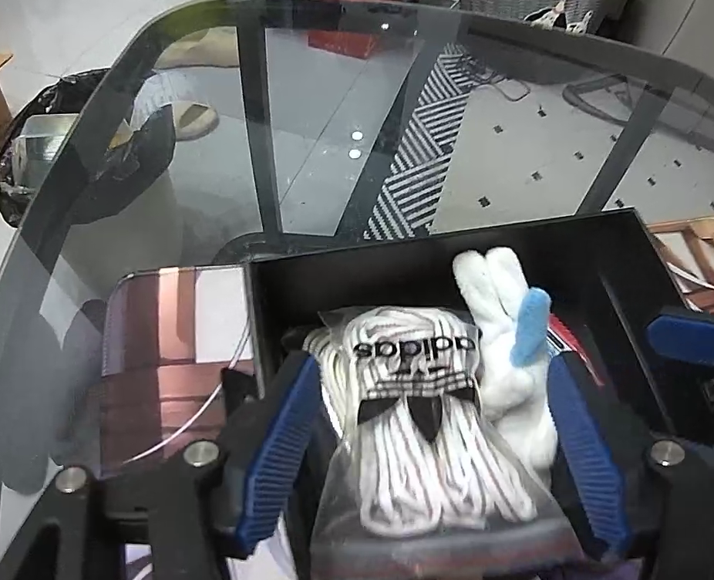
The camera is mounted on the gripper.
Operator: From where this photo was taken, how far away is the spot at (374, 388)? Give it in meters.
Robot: Close to 0.156 m.
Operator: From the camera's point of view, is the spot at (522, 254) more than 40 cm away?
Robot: No.
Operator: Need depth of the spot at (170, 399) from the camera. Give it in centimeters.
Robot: It's roughly 20.5 cm from the lens.
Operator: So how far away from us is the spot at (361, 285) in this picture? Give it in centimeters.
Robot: Its depth is about 18.4 cm.
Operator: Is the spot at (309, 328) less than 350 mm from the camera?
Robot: Yes.
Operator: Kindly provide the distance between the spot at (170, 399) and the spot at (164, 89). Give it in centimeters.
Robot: Best guess: 27.9 cm.
